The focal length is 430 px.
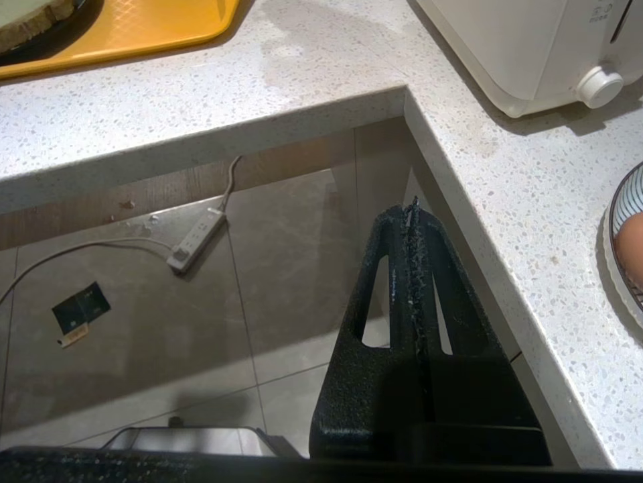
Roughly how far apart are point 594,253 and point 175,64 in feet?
1.25

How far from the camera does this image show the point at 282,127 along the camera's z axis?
37.7 cm

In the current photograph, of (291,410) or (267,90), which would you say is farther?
(291,410)

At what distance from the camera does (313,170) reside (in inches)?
55.15

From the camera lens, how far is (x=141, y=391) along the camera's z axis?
3.558ft

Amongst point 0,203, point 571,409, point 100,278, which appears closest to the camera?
point 571,409

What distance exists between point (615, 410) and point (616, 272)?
0.08 metres

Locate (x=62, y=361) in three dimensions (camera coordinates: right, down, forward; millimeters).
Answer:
(-640, 300, 1150)

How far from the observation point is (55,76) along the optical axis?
0.41 m

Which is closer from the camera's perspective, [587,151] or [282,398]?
[587,151]

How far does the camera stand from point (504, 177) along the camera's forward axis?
31.1cm

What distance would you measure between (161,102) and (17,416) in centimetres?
105.3

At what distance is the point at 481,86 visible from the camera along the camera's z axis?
32.9cm

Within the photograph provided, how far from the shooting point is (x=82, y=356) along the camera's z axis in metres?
1.15

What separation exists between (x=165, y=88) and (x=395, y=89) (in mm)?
200

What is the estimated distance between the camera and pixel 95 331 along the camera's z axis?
1.18 metres

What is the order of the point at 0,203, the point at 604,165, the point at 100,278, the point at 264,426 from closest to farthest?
the point at 604,165 < the point at 0,203 < the point at 264,426 < the point at 100,278

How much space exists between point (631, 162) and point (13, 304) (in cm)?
144.3

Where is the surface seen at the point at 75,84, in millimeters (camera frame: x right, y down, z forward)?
(-215, -138, 405)

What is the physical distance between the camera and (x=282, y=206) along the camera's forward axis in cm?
132.6

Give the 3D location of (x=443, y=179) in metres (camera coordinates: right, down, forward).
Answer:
(0.099, -0.050, 0.342)

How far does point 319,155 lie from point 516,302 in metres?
1.20

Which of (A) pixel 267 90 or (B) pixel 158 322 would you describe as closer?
(A) pixel 267 90
